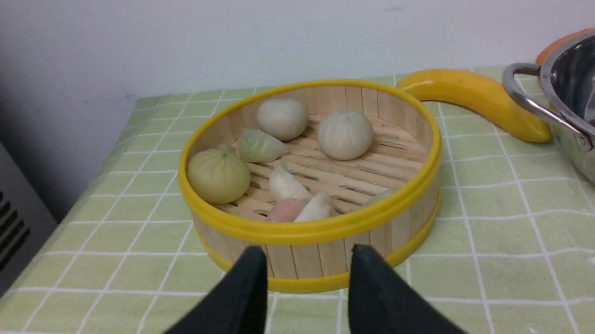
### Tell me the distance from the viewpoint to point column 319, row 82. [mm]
471 millimetres

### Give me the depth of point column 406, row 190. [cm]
29.2 centimetres

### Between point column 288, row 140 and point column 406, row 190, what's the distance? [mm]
201 millimetres

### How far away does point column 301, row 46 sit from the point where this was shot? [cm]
54.7 centimetres

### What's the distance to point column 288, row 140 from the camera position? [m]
0.467 metres

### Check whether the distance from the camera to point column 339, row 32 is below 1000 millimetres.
yes

